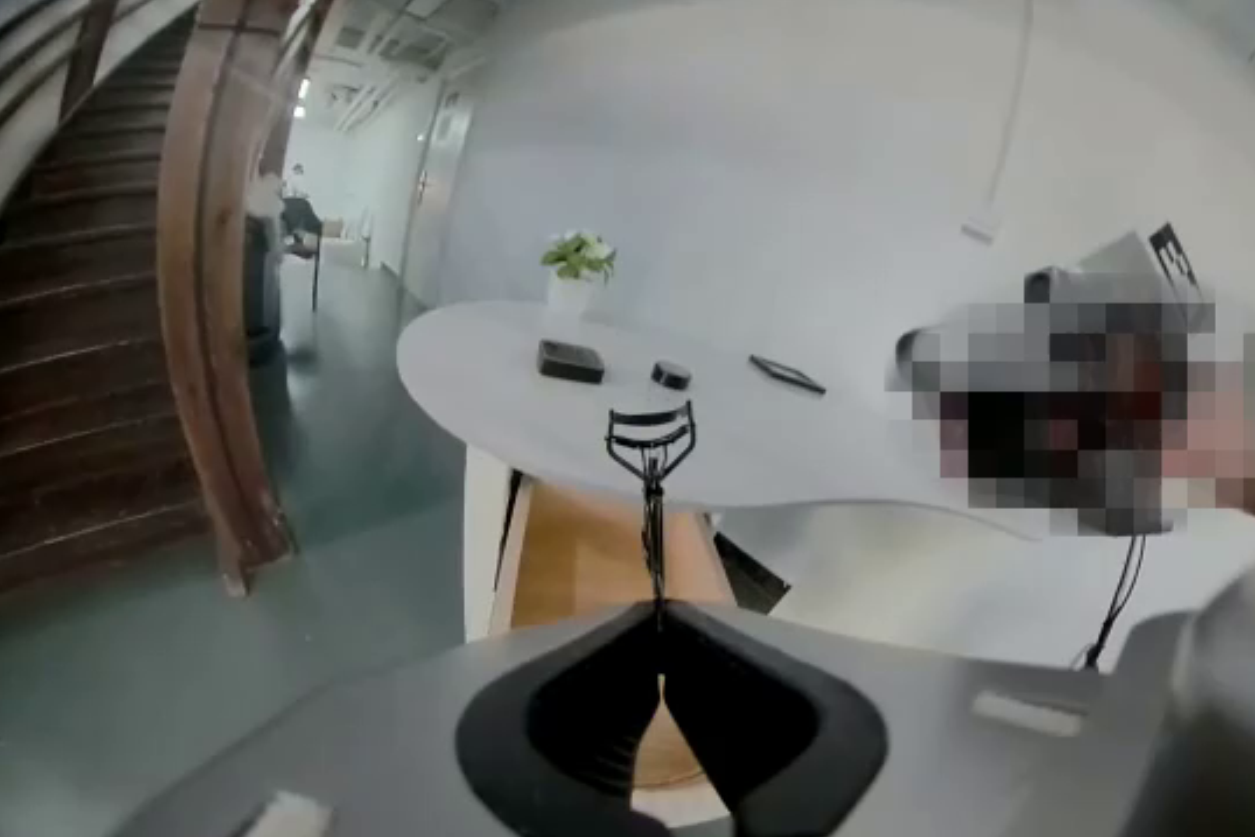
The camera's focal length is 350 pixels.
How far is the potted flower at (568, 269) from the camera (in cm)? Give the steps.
Real span ≈ 9.5 cm
Edges: (545, 256), (598, 286)
Span in pixels = √((598 - 545)² + (286 - 256)²) = 61 px
Depth = focal length × real span / span in pixels = 350 × 9.5 / 61 = 54.5 cm
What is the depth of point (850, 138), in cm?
79.4
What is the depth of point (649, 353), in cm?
53.3
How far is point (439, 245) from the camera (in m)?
2.29
